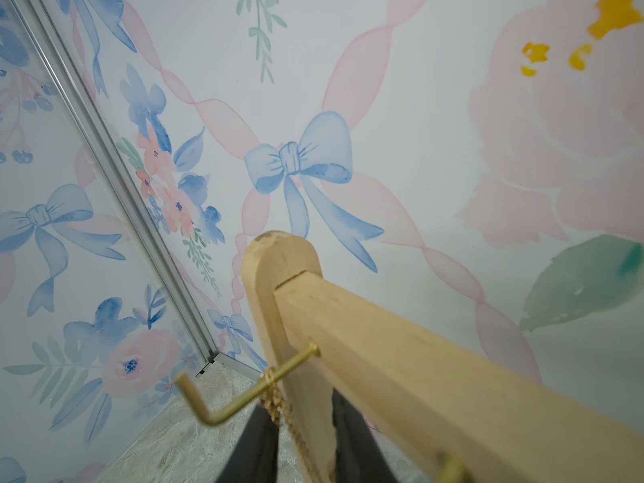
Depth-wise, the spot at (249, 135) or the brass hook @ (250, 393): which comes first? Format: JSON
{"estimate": "brass hook @ (250, 393)"}
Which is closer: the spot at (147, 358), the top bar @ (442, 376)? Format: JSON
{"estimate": "top bar @ (442, 376)"}
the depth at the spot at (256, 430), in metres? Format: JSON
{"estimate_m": 0.070}
